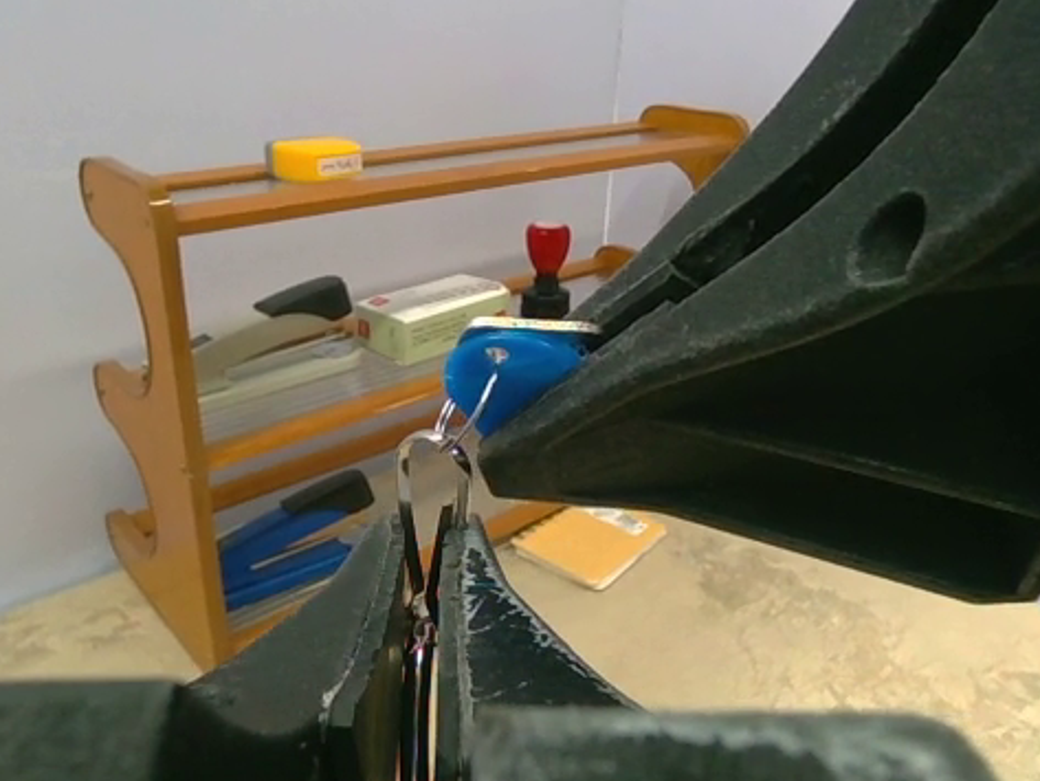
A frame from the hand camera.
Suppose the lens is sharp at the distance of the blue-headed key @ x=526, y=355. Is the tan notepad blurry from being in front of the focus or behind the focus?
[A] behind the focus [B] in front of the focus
A
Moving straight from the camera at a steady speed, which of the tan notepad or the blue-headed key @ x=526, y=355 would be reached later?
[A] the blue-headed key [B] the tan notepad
B
